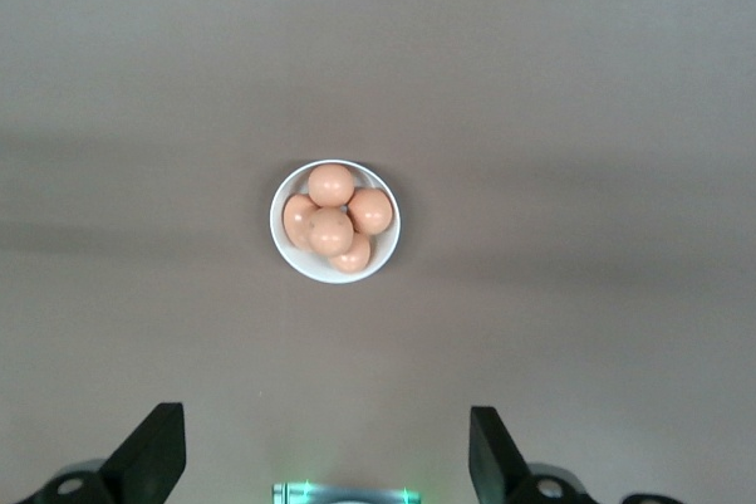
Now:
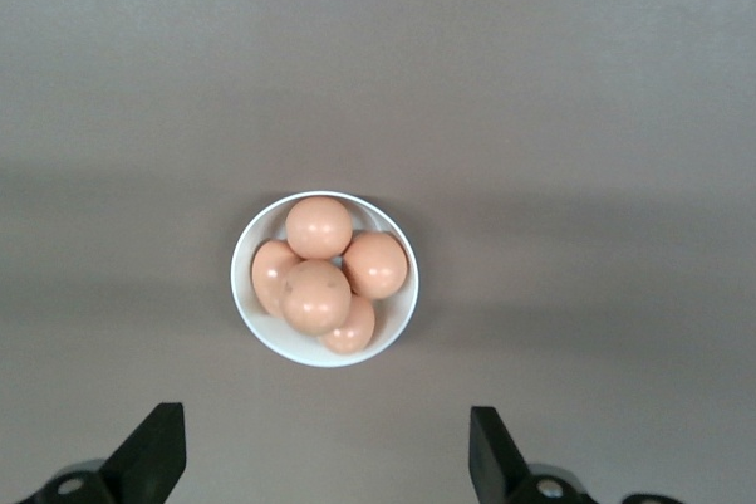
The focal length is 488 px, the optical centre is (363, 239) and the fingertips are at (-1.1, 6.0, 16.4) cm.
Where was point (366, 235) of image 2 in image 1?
[364, 190]
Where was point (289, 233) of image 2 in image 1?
[310, 189]
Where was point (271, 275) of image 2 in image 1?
[297, 219]
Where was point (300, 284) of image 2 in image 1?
[319, 223]
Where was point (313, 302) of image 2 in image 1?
[328, 234]
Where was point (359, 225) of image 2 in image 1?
[359, 183]
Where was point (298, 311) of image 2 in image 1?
[318, 240]
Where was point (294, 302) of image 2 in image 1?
[315, 235]
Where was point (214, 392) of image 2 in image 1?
[252, 306]
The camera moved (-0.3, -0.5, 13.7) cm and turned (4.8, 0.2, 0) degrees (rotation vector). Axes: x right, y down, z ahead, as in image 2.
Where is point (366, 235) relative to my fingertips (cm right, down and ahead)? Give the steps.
Match in image 1: (364, 190)
Lens distortion: small
Corrected for the turn = (364, 190) rotated by (-4.8, -0.2, 0) degrees = (362, 231)
Shift in x = 362 − 366 = -4 px, too small to triangulate
Depth by eye ≈ 31.0 cm
Right of the camera = (x − centre x) × depth / focal length = (366 − 363) × 31.0 / 488 = 0.2 cm
Down from the camera = (y − centre y) × depth / focal length = (235 − 239) × 31.0 / 488 = -0.3 cm
Offset = (right, down, depth) − fingertips = (0.2, -0.3, 31.0) − (-1.1, 6.0, 16.4) = (1.3, -6.3, 14.6) cm
Would closing now pinch that exact spot? no
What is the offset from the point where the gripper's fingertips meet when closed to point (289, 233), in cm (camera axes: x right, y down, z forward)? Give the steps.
Match in image 1: (310, 189)
Lens distortion: small
Corrected for the turn = (310, 189) rotated by (-4.8, -0.2, 0) degrees = (309, 230)
Shift in x = 309 − 289 = 20 px
Pixels from centre = 309 − 363 = -54 px
Depth = (focal length × move right − pixels from centre × move ahead) / shift = (488 × (-0.3) − (-54) × 13.7) / 20 = (-146.4 − (-739.8)) / 20 = 593.4 / 20 = 29.7 cm
Right of the camera = (x − centre x) × depth / focal length = (289 − 363) × 29.7 / 488 = -4.5 cm
Down from the camera = (y − centre y) × depth / focal length = (233 − 239) × 29.7 / 488 = -0.4 cm
Offset = (right, down, depth) − fingertips = (-4.5, -0.4, 29.7) − (-1.1, 6.0, 16.4) = (-3.4, -6.4, 13.3) cm
Would closing now pinch that exact spot? no
